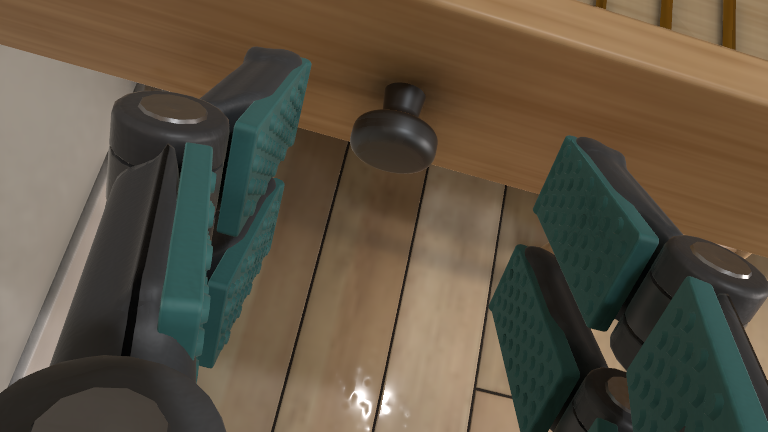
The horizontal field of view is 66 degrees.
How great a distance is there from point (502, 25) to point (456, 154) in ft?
0.252

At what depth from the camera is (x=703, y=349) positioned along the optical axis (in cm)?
7.2

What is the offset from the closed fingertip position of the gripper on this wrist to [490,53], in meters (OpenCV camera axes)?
(0.025, -0.048, 0.039)

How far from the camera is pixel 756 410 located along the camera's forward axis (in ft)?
0.202

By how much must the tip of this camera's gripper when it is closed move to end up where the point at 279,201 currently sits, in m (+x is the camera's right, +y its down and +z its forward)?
(-0.031, -0.006, 0.013)

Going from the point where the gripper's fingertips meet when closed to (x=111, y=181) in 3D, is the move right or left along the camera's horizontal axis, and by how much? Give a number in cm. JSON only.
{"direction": "left", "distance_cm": 4.4}

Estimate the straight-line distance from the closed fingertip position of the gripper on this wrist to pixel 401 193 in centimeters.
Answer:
84.6

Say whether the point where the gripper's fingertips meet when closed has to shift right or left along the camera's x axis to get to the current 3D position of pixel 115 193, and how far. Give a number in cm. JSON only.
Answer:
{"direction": "left", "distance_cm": 3.9}

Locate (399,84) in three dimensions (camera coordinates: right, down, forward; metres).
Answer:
(0.005, -0.043, 0.191)

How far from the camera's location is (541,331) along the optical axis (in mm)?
122

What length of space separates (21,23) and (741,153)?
9.69 inches

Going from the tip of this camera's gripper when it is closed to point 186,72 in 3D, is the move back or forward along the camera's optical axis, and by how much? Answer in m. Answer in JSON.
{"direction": "forward", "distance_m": 0.086}

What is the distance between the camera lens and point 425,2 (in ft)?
0.509

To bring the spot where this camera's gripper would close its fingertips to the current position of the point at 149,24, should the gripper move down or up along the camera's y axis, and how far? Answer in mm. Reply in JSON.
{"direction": "up", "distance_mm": 64}

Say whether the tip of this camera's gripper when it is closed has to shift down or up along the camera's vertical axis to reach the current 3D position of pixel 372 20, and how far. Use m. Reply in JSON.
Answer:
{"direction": "up", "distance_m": 0.057}

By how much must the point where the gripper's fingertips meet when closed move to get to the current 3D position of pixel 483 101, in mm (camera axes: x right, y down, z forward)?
(27, -39, 62)

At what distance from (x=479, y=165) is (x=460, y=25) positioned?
0.082 m

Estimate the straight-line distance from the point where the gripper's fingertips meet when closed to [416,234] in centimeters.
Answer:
82.9

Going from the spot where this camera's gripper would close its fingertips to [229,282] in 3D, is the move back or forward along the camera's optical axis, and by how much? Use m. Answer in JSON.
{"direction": "back", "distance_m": 0.025}

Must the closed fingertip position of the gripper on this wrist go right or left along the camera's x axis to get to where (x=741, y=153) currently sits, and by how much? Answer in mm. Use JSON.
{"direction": "right", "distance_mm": 108}
